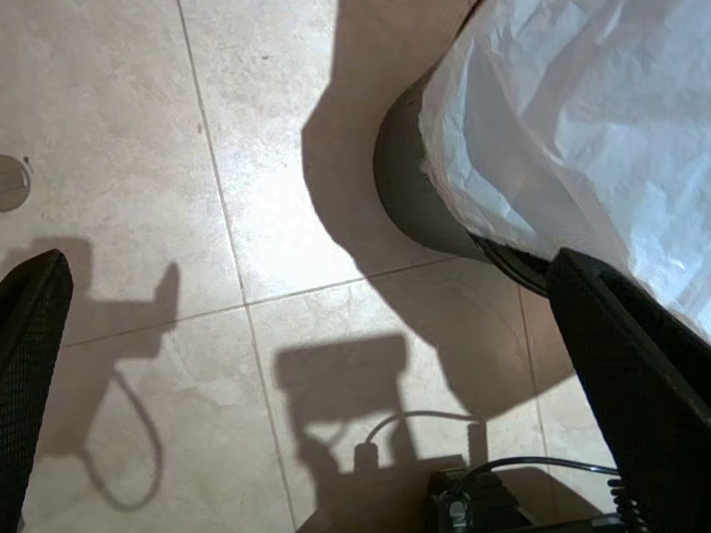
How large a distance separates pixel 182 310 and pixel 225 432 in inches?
5.72

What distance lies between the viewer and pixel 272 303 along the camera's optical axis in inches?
26.99

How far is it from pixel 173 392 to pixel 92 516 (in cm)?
16.5

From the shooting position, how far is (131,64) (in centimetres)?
63.2

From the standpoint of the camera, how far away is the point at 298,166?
688 mm

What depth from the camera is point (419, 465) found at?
2.417ft

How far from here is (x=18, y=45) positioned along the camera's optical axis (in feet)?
1.970

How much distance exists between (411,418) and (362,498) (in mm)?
109

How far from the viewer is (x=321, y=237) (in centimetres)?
69.7

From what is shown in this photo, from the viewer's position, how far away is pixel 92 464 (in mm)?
643

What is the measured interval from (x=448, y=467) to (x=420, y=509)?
0.059 metres

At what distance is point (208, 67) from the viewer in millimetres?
653

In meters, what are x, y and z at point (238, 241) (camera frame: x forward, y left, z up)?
(0.673, 0.129, 0.027)

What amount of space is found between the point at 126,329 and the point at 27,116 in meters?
0.243

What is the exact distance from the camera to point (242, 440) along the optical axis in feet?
2.248

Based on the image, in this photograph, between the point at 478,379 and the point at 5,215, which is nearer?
the point at 5,215

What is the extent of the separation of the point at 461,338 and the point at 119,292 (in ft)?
1.266

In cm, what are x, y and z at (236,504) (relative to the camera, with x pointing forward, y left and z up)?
(68.6, 13.5, -26.9)

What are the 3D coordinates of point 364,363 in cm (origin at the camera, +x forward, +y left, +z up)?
(71.6, -0.6, -10.9)
